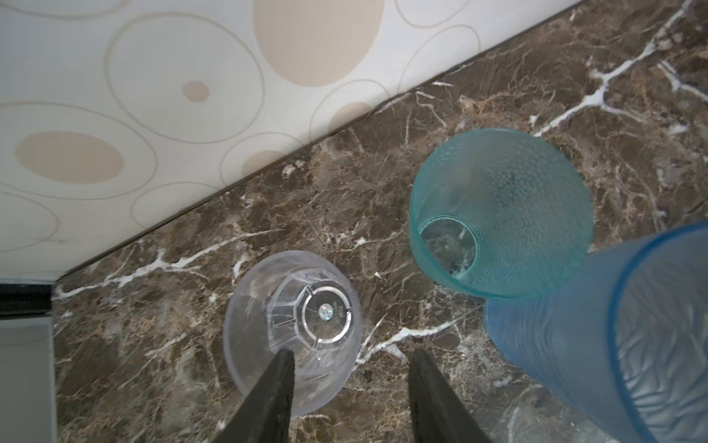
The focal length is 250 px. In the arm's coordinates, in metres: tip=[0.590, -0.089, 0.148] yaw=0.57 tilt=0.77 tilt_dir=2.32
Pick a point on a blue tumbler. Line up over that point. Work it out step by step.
Blue tumbler: at (610, 340)
Spot straight below the gripper: (377, 325)
Offset right in the picture: about 0.084 m
Offset up in the picture: about 0.008 m (measured in the arm's xy plane; from this camera angle, the point appears below the landing spot)
Picture right, in the arm's axes = (cos(yaw), sin(yaw)) = (cos(0.57), sin(0.57)) = (0.842, 0.540)
Picture up, in the arm's axes = (-sin(yaw), cos(yaw)) = (-0.540, 0.842)
Move = offset right * picture right + offset up * picture up = 0.084 * (0.842, 0.540) + 0.008 * (-0.540, 0.842) = (0.066, 0.052) m
Goal = tip + move = (0.590, -0.089) + (0.066, 0.052) = (0.656, -0.037) m
Distance to move = sqrt(0.066^2 + 0.052^2) = 0.084 m
Lined up before moving (within 0.02 m)? 0.084 >= 0.02, so no
